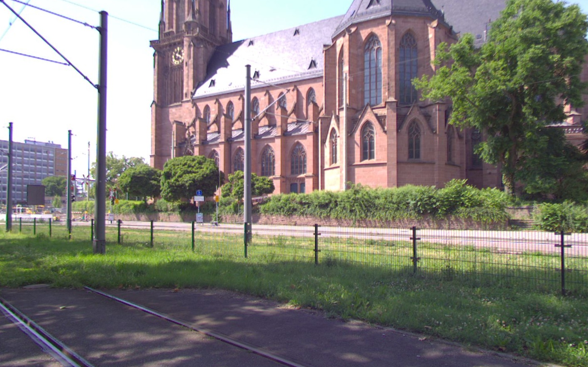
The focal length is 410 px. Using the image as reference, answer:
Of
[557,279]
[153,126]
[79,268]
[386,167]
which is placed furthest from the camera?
[153,126]

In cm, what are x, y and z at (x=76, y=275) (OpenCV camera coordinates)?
(-473, 194, 893)

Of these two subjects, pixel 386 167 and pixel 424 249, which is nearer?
pixel 424 249

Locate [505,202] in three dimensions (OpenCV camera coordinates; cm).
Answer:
(1452, 129, 2845)

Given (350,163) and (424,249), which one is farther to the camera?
(350,163)

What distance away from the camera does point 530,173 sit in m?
31.9

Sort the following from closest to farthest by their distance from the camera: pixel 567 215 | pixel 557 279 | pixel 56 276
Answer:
pixel 557 279
pixel 56 276
pixel 567 215

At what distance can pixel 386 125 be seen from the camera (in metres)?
40.1

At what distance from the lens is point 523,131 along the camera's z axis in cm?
3239

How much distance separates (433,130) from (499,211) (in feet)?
46.8

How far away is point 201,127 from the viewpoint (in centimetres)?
6620

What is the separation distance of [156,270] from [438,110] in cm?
3665

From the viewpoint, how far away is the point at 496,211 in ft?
92.8

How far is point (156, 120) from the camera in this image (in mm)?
77731

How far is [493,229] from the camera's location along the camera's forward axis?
28.3 meters

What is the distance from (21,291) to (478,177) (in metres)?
46.4

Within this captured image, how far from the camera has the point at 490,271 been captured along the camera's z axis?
28.2ft

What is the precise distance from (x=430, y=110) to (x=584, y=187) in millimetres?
15370

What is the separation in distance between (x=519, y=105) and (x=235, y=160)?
40655 mm

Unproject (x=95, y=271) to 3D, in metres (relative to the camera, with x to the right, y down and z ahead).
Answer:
(-4.46, 1.92, 9.23)

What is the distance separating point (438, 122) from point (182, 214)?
31.3 meters

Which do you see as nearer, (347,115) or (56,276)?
(56,276)

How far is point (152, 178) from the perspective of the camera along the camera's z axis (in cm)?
5783
